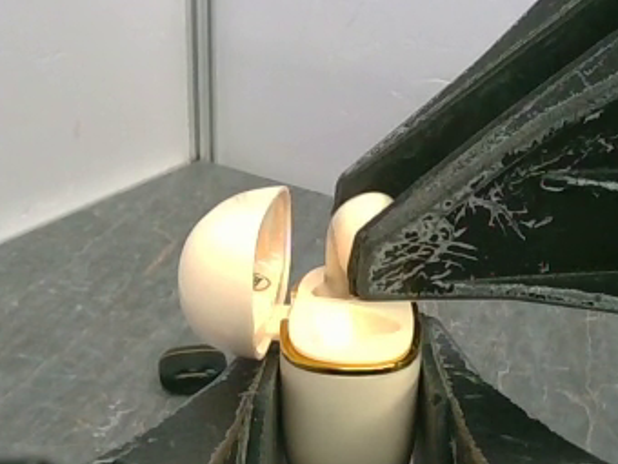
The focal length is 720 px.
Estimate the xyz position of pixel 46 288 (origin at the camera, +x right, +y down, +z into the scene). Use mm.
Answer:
(-252, 55, 703)

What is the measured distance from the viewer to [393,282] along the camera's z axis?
12.5cm

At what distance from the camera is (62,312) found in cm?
66.7

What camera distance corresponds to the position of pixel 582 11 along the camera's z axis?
0.422ft

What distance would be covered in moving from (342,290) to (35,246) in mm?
718

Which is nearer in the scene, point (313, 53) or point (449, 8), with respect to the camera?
point (449, 8)

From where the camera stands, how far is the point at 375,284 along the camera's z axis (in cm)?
12.5

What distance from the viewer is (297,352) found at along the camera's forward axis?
4.27 inches

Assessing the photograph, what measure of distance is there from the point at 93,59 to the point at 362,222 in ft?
2.681

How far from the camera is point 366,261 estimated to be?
123mm

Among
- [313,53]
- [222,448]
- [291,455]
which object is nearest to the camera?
[222,448]

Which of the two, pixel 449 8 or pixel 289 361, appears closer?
pixel 289 361

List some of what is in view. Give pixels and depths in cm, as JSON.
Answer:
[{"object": "cream earbud", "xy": [357, 222], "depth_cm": 12.7}]

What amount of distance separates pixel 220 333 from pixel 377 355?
27 millimetres

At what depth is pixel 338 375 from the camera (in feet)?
0.337

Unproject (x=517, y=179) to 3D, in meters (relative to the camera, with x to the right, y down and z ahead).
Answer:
(0.035, -0.009, 0.119)

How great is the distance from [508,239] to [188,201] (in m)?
0.803

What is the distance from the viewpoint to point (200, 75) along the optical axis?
1.023m
